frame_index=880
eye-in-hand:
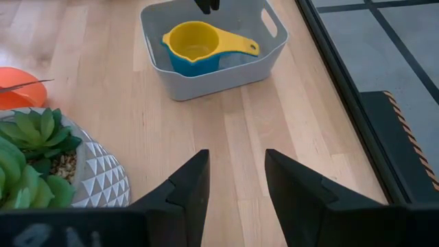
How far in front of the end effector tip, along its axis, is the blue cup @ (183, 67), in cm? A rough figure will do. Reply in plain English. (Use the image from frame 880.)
Looks like 24 cm.
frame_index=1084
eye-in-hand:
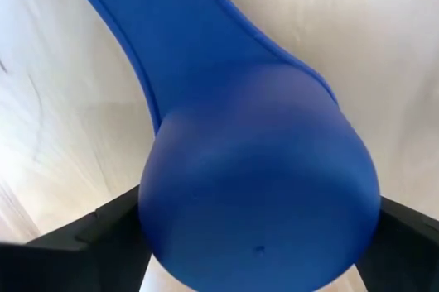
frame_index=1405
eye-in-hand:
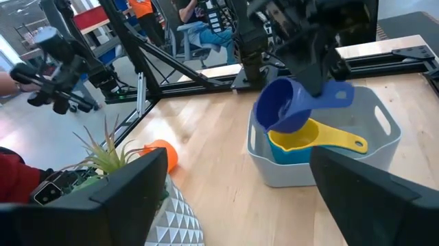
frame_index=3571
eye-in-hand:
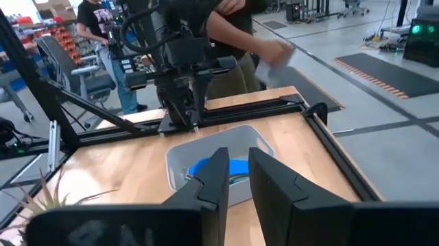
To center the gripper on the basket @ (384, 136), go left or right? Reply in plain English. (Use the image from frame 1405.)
right
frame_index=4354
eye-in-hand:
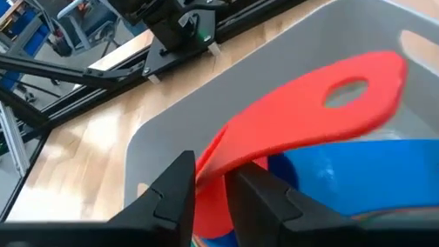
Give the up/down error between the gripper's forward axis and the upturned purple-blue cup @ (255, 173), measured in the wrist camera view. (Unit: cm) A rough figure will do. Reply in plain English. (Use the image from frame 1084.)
You need 3 cm up.
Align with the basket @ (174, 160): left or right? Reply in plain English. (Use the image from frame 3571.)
My answer: left.
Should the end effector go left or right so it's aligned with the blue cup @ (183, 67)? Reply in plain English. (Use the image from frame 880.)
That's left.
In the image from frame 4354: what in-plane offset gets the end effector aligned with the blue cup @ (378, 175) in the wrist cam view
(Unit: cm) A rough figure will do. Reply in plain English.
Move the gripper 7 cm right and 1 cm down.
